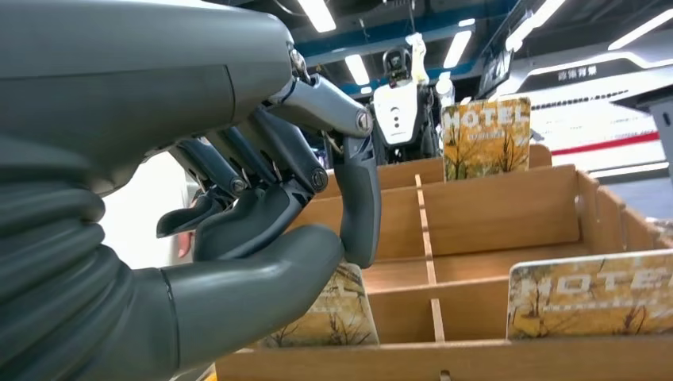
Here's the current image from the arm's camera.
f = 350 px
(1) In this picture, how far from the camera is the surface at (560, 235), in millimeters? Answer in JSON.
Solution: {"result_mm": 222}
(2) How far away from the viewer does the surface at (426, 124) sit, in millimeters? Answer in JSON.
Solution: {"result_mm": 1940}
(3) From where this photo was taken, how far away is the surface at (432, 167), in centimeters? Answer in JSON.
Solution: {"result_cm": 26.6}
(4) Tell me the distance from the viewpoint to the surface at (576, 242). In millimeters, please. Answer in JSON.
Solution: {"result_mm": 220}
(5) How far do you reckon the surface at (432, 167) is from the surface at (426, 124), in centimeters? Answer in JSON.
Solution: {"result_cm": 176.9}
